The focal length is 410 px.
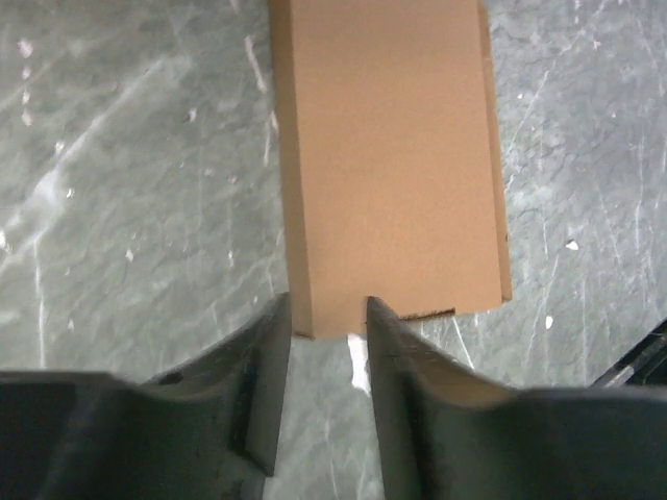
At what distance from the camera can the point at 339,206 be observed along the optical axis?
204 mm

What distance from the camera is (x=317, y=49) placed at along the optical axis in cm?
20.4

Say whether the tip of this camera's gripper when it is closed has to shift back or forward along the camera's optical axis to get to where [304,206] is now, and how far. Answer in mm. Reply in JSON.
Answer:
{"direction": "forward", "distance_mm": 47}

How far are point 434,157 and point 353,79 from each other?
0.207 feet

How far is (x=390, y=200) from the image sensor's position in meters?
0.22

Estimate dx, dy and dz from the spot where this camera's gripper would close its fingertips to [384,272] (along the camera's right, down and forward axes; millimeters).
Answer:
(26, -9, 64)

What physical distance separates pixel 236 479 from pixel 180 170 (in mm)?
162

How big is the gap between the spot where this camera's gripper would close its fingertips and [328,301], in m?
0.05

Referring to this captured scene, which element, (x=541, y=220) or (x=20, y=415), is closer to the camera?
(x=20, y=415)

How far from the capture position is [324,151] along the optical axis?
7.95 inches

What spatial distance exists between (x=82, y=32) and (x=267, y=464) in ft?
0.65

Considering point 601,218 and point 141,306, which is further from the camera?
point 601,218

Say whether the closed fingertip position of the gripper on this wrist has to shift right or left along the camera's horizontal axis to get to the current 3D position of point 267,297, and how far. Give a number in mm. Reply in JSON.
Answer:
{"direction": "left", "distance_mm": 36}

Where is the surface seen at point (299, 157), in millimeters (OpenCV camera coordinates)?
(-16, -46, 197)

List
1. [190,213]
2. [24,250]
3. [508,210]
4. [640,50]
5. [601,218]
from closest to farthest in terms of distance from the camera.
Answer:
[24,250], [190,213], [508,210], [601,218], [640,50]

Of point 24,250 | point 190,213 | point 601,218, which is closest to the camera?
point 24,250

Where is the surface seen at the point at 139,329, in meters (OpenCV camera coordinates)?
(-0.090, 0.036, 0.189)

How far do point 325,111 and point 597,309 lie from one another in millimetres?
307

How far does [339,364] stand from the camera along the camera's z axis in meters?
0.24

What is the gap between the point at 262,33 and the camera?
0.22m

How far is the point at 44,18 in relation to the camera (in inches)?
6.98

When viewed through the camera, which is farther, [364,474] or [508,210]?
[508,210]

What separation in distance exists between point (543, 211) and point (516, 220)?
3.4 cm

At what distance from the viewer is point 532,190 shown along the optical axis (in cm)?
32.3

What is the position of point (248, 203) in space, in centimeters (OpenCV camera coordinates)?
(-4.4, -2.6, 21.6)

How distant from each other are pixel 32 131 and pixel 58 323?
0.08 metres

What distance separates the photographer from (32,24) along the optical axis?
17.5cm
